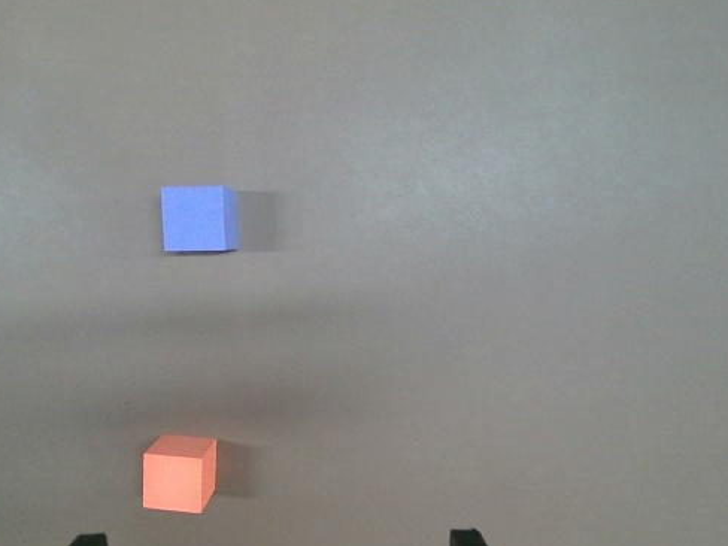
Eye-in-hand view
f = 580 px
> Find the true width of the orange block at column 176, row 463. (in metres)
0.073 metres
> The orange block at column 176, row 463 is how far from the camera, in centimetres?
58.7 centimetres
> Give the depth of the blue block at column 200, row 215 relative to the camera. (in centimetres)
53.8 centimetres
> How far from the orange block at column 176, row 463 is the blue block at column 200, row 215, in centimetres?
24.9 centimetres
